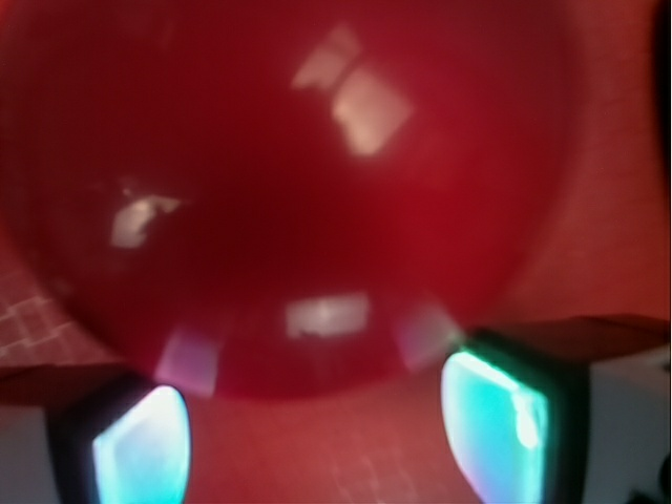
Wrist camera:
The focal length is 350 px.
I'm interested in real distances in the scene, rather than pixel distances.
Pixel <662, 307> and pixel <549, 269> sit about 0.038 metres from each other.
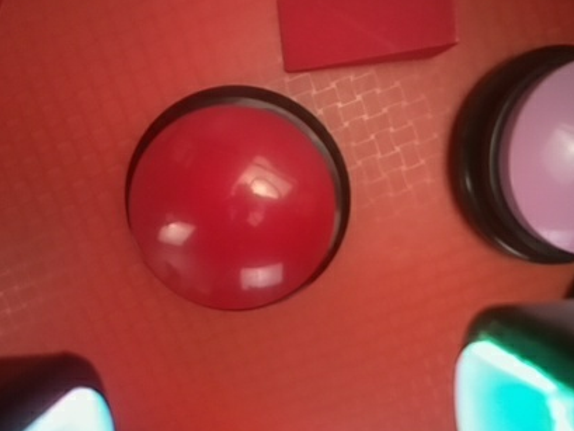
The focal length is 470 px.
Pixel <535, 218> and pixel <159, 70> sit about 0.150 metres from each other.
